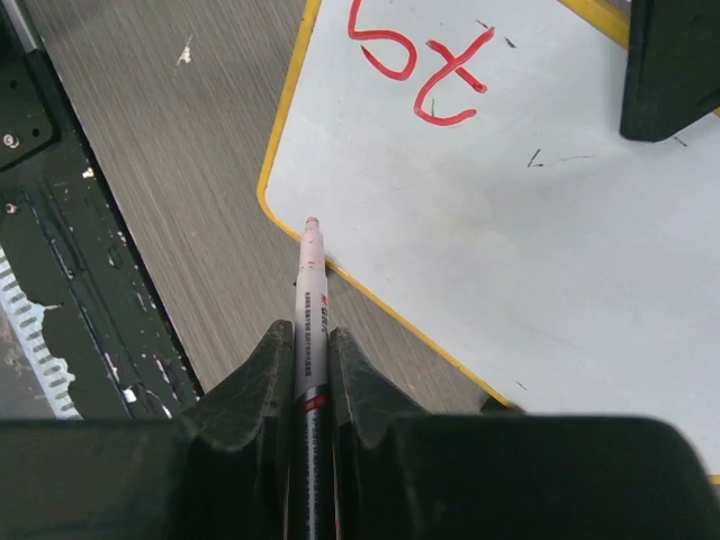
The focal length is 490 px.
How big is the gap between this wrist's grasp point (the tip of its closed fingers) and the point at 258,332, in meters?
0.223

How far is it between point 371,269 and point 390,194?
0.062m

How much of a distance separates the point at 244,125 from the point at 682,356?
29.3 centimetres

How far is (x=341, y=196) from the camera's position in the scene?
0.263 m

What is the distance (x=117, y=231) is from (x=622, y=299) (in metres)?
0.337

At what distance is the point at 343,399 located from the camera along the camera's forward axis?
8.7 centimetres

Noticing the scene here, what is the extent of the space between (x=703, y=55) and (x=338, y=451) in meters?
0.133

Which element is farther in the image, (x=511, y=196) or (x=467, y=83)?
(x=511, y=196)

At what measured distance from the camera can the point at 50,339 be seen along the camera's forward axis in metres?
0.375

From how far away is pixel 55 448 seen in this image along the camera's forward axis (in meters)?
0.031

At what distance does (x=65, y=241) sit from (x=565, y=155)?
358mm

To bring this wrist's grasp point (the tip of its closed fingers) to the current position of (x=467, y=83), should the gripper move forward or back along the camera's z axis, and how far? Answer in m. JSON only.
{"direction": "forward", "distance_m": 0.039}

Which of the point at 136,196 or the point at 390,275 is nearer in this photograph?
the point at 390,275

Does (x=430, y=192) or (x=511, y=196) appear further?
(x=430, y=192)

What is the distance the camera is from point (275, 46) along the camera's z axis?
33.8 centimetres

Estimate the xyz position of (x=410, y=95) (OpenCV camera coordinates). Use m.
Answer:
(0.020, -0.072, 0.203)

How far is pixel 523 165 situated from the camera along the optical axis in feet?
0.655

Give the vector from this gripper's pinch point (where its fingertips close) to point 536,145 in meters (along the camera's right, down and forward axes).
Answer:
(0.081, -0.067, 0.043)

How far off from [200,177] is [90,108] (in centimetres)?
10.4

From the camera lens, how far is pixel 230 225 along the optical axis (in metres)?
0.355

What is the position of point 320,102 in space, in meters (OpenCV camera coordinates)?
(-0.019, -0.079, 0.229)

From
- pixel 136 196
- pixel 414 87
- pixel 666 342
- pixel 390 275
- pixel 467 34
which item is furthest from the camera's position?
pixel 136 196

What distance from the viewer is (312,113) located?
23.5cm

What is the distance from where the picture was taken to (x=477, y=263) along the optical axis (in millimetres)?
247

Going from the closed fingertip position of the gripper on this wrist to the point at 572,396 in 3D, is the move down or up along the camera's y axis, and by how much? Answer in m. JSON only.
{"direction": "down", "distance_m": 0.052}

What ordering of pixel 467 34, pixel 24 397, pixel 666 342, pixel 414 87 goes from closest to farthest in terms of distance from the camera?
1. pixel 467 34
2. pixel 414 87
3. pixel 666 342
4. pixel 24 397

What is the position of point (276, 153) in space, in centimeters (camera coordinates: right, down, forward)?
(-4.7, -6.5, 26.8)
